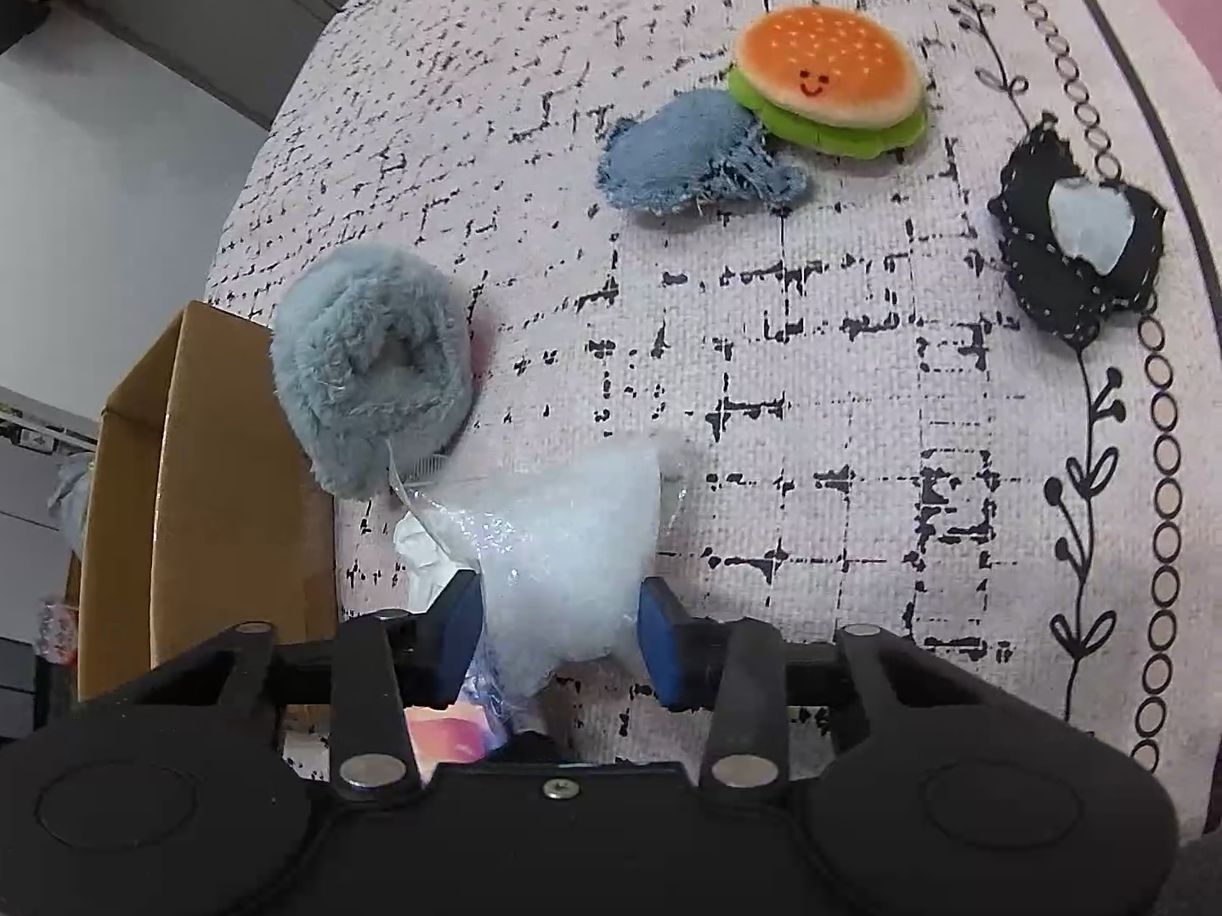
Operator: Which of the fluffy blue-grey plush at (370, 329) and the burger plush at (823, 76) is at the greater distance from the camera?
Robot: the fluffy blue-grey plush
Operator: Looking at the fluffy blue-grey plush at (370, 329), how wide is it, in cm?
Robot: around 7.8 cm
